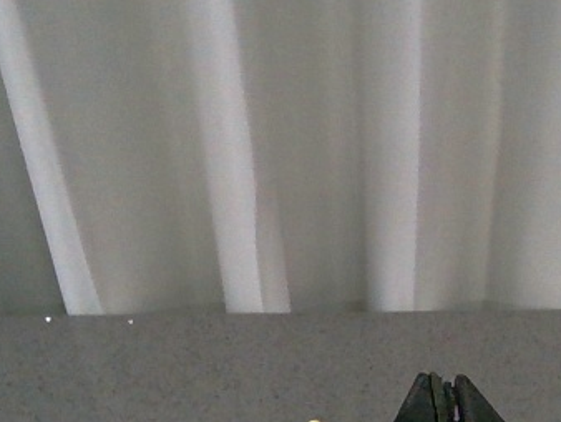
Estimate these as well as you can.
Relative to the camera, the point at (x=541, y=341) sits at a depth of 55.6 cm.
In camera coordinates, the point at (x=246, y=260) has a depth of 63.4 cm.
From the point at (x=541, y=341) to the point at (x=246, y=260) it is 28.1 cm.
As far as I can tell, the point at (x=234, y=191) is 59.8 cm from the camera.
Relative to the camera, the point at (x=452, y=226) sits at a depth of 59.9 cm.
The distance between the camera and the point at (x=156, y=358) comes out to 58.3 cm.
